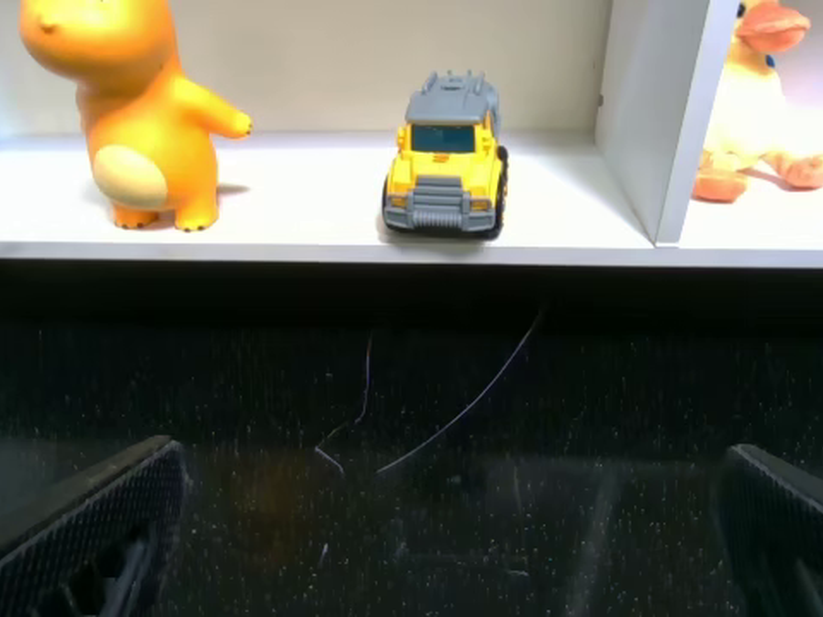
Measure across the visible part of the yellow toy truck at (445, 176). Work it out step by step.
Actual size: about 7.8 cm
Opposite edges: (441, 231), (455, 76)
Apparent size = sqrt((455 - 441)^2 + (231 - 76)^2) = 156 px
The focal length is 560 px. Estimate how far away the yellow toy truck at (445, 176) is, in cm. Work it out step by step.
Depth = focal length * actual size / apparent size = 560 * 7.8 / 156 = 28.0 cm
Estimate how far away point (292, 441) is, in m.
0.31
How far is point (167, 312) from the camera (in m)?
0.43
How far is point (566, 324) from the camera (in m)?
0.40
